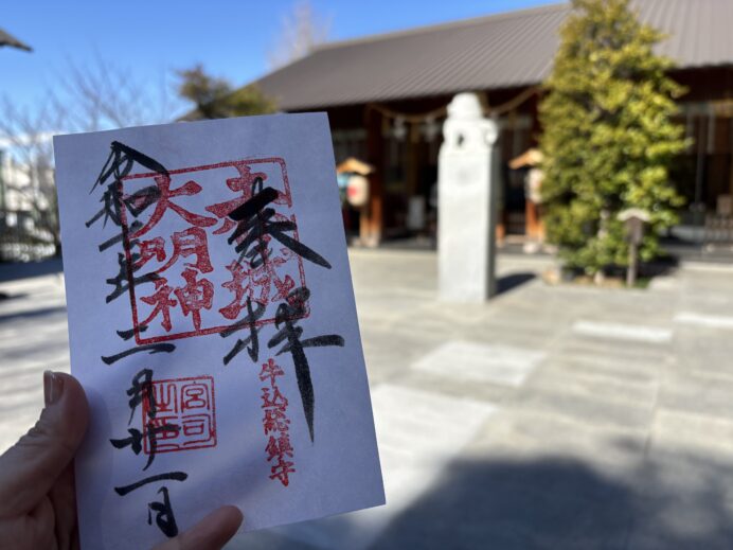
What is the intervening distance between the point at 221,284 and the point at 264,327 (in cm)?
12

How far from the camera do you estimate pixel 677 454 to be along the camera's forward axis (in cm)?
319

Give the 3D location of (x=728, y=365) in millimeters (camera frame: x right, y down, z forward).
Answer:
(3101, 772, 4758)

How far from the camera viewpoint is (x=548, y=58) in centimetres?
1104

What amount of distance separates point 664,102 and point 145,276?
860 cm

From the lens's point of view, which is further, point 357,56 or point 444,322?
point 357,56

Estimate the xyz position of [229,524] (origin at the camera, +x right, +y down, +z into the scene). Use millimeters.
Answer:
(-250, 453, 1010)

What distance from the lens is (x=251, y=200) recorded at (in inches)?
43.9

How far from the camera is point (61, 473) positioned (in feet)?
3.68

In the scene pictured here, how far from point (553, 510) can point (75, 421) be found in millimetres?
2334

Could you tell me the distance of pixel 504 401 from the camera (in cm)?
398

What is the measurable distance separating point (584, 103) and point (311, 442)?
861cm

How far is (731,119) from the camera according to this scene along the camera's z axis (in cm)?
1116

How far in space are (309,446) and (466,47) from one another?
543 inches

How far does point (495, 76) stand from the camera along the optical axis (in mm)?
11023

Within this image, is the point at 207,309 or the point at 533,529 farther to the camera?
the point at 533,529

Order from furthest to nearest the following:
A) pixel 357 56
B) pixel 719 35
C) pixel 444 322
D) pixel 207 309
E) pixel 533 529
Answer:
1. pixel 357 56
2. pixel 719 35
3. pixel 444 322
4. pixel 533 529
5. pixel 207 309

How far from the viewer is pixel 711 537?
2420 mm

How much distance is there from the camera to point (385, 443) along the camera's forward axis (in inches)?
133

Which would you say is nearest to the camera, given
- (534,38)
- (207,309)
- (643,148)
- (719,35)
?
(207,309)

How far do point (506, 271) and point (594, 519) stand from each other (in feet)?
24.7

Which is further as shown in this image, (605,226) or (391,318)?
(605,226)

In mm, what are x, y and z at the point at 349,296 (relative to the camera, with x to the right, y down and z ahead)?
(-35, 42, 1104)
